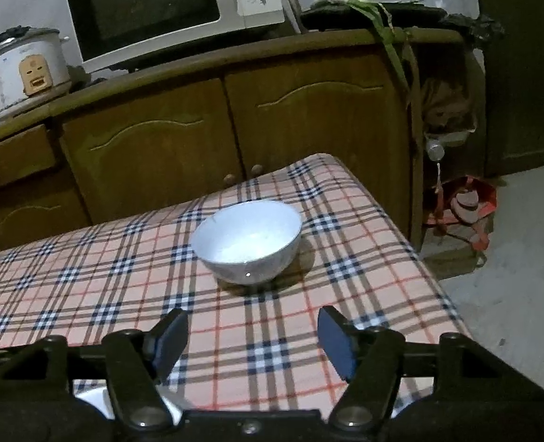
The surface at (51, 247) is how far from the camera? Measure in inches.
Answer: Around 22.5 inches
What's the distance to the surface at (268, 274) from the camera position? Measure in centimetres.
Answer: Around 37.3 centimetres
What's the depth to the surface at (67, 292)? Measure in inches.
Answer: Around 17.6 inches
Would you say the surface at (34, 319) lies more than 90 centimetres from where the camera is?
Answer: No
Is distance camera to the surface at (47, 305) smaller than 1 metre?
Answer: Yes
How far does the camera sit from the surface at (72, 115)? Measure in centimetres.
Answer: Around 63.7 centimetres
